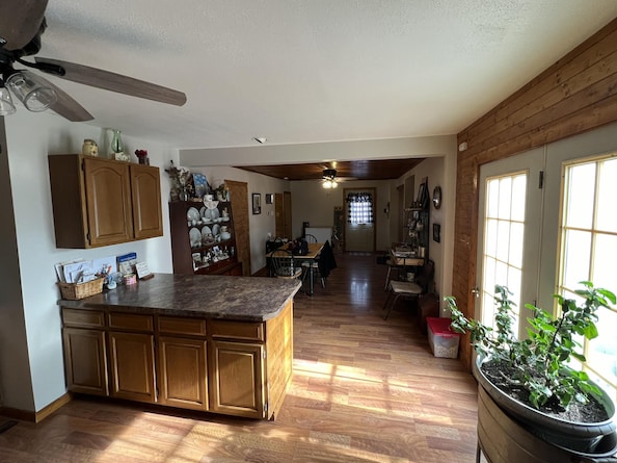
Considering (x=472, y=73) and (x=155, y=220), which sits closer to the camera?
(x=472, y=73)

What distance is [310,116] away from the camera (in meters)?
2.22

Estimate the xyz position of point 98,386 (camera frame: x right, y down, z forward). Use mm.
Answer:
(-1677, 1236, 2219)

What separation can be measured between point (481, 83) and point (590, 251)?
1.13 m

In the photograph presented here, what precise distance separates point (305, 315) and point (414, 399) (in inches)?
76.3

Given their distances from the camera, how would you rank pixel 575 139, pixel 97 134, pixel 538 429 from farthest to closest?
pixel 97 134 > pixel 575 139 > pixel 538 429

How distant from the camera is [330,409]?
83.9 inches

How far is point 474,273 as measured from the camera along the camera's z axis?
241 centimetres

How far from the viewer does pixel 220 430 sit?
1.96m

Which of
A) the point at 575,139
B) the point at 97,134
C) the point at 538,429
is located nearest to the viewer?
the point at 538,429

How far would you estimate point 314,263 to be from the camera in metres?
5.15

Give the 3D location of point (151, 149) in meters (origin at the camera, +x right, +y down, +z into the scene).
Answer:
(-1.77, -0.93, 3.05)

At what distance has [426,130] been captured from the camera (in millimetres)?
2699

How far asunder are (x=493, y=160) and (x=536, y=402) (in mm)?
1772

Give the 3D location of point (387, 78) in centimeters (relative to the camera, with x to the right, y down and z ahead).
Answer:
(47, -90, 154)

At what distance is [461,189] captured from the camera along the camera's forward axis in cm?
272

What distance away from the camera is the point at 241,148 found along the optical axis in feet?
11.2

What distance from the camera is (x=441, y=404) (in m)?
2.15

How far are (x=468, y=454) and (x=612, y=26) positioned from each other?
238 centimetres

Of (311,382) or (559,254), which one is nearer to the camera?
(559,254)

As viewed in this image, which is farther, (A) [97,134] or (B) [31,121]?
(A) [97,134]

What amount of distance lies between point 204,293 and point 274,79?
1.72 metres

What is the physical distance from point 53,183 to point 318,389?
269cm
